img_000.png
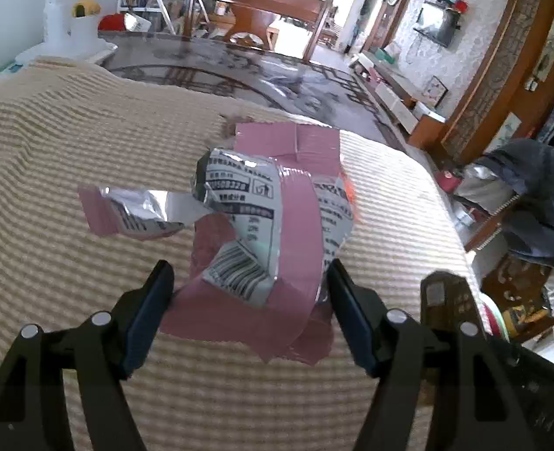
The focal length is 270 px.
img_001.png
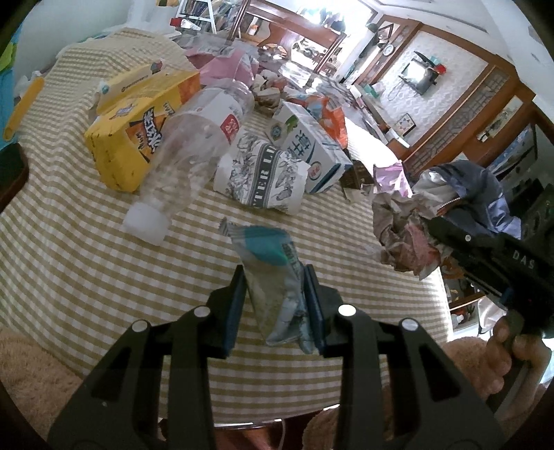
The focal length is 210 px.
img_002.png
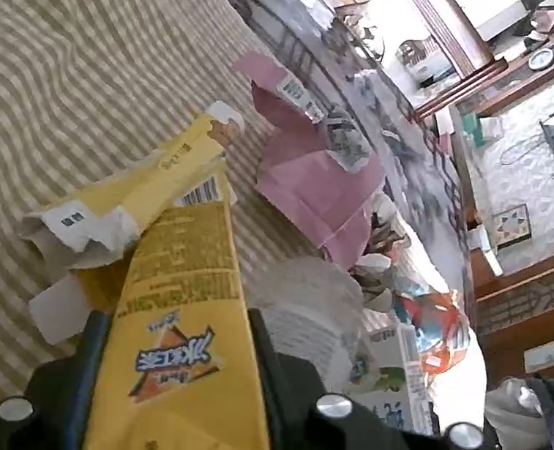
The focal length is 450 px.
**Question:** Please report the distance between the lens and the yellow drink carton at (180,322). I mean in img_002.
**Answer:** 10.4 centimetres

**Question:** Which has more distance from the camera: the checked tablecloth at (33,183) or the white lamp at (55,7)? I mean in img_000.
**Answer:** The white lamp

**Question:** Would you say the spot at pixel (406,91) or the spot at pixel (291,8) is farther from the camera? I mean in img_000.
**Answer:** The spot at pixel (406,91)

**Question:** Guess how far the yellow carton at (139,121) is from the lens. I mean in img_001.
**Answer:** 12.0 centimetres

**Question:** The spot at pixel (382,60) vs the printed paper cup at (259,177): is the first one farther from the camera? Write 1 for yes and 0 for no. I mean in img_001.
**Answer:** 1

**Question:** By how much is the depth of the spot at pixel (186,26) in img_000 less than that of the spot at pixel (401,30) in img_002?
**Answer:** 19.5 centimetres

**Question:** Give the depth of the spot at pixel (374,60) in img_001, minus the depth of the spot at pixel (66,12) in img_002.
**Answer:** 288.3 centimetres

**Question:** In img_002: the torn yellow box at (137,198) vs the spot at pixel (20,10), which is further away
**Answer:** The spot at pixel (20,10)

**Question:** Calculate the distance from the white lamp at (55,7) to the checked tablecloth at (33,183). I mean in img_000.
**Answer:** 41.7 centimetres

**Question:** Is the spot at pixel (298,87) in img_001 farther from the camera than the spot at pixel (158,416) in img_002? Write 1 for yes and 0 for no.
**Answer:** 1

